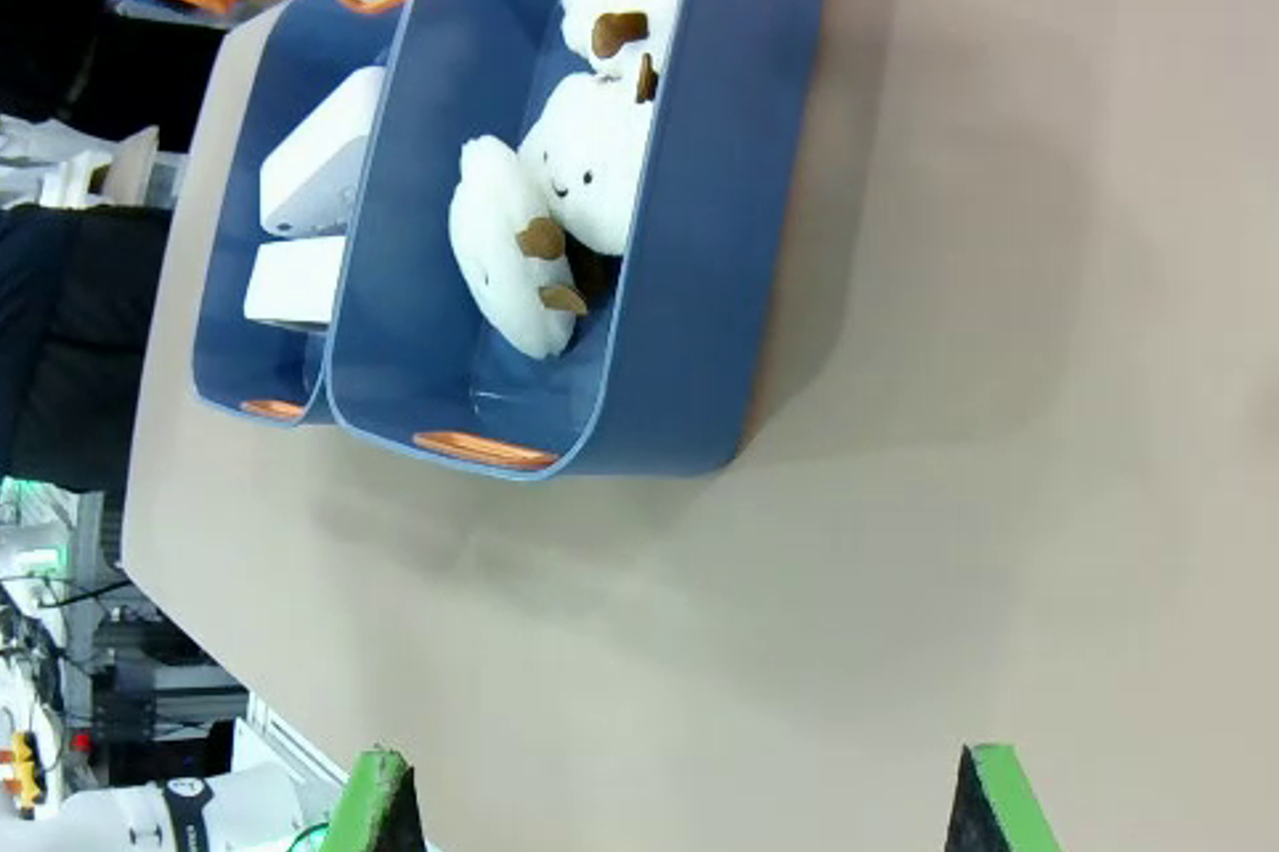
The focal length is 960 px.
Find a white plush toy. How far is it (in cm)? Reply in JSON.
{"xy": [505, 237], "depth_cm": 40.7}
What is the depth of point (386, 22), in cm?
56.3
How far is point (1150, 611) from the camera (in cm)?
28.6
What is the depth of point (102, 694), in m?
1.775
